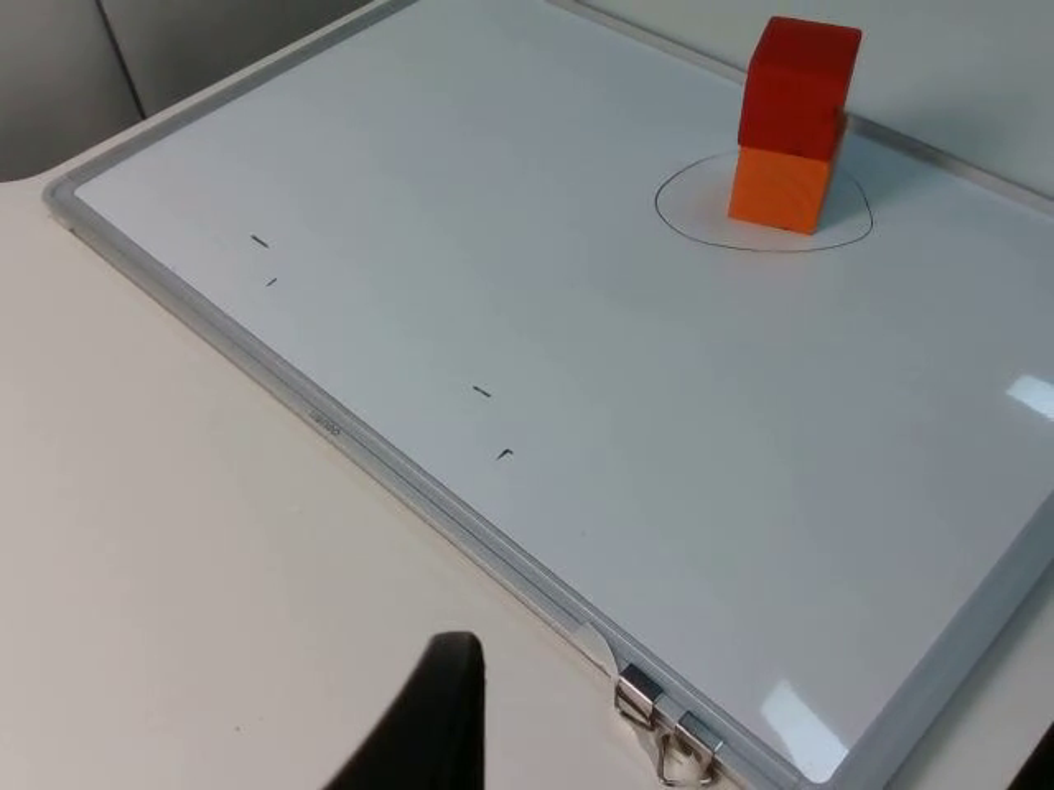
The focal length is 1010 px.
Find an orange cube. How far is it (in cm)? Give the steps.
Pixel: (781, 188)
Edge pixels: (734, 177), (825, 195)
Size in pixels = √((825 − 734)² + (195 − 177)²) = 93 px
Real size ≈ 5.0 cm
Depth = focal length × real size ÷ size in pixels = 1010 × 5.0 ÷ 93 = 54.3 cm
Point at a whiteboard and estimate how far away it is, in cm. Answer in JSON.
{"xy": [766, 464], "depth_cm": 47.7}
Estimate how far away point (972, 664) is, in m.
0.412
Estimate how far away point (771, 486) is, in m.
0.470
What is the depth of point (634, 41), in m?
0.720
